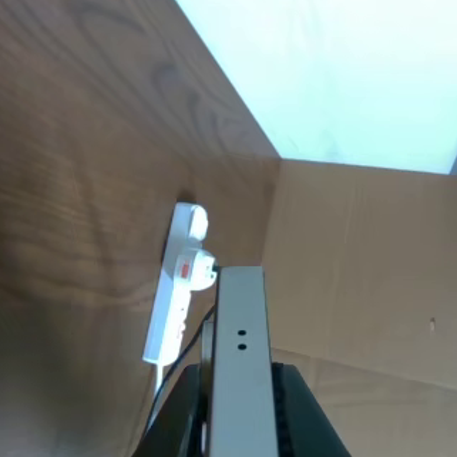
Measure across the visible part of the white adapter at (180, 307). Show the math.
Actual size ≈ 20.6 cm
Opposite edges: (168, 364), (202, 208)
Apparent size = √((202 - 168)² + (364 - 208)²) = 160 px
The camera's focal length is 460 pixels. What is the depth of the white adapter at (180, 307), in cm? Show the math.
Distance = focal length × actual size / apparent size = 460 × 20.6 / 160 = 59.2 cm
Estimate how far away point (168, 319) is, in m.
0.579
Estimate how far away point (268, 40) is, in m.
0.590
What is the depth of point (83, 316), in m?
0.455
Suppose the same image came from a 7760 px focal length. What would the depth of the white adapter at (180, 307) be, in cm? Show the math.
Distance = focal length × actual size / apparent size = 7760 × 20.6 / 160 = 999.1 cm
